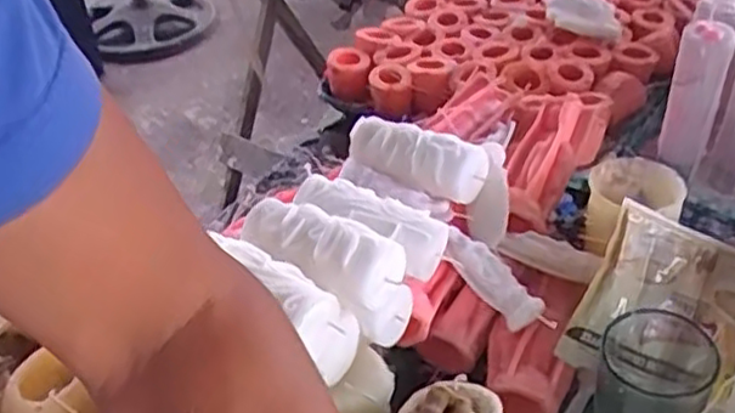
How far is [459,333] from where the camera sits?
1.975 ft

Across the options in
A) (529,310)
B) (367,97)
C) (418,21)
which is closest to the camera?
(529,310)

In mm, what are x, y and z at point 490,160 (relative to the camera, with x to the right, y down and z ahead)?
(98, -37, 647)

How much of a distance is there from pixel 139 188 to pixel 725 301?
459mm

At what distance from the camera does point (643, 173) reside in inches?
25.76

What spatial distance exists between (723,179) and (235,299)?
606mm

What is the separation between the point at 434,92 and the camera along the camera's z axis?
2.681ft

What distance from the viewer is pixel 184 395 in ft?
0.957

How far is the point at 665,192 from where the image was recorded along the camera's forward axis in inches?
25.23

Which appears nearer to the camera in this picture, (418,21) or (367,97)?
(367,97)

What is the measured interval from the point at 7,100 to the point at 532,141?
1.785 feet

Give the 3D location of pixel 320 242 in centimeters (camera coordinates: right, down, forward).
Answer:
(-3.0, 2.3, 51.7)

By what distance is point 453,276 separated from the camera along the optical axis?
0.615 metres

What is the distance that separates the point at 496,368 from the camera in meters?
0.583

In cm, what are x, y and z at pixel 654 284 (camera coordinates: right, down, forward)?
(20.9, 5.7, 59.1)

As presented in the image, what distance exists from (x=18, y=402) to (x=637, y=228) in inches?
17.09

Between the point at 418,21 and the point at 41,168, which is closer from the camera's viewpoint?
the point at 41,168

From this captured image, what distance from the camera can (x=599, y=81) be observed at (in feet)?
2.681

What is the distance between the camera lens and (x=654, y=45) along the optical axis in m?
0.881

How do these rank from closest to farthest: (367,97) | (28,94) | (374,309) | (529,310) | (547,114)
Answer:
(28,94) → (374,309) → (529,310) → (547,114) → (367,97)

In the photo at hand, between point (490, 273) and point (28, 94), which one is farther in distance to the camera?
point (490, 273)

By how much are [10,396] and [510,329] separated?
347mm

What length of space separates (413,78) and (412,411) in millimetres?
431
